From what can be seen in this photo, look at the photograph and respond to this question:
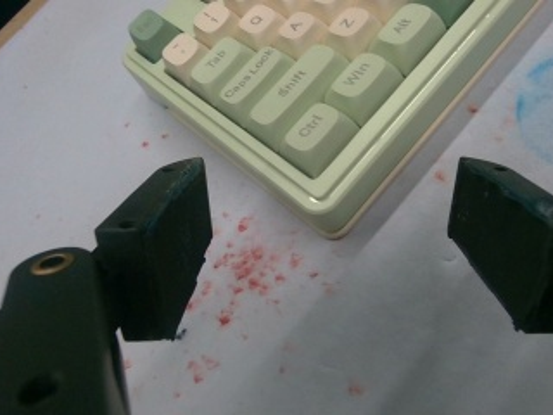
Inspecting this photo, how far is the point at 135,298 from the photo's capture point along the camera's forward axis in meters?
0.081

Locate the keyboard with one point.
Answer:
(291, 95)

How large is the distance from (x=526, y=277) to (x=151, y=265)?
8.1cm

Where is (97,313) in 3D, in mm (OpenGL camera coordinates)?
(-29, -17, -64)

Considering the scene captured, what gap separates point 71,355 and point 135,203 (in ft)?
0.126

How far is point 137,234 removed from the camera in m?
0.076

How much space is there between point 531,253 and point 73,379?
8.7 cm

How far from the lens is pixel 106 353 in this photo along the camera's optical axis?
0.057 m

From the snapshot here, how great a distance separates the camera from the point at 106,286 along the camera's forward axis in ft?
0.260

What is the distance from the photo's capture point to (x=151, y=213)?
0.082m

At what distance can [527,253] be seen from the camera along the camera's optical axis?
7.8 cm

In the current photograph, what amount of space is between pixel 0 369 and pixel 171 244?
0.127 feet

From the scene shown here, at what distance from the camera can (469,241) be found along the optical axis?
10.2cm

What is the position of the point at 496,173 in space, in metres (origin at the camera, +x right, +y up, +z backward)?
(0.058, 0.009, -0.093)

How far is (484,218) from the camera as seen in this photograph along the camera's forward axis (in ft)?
0.309
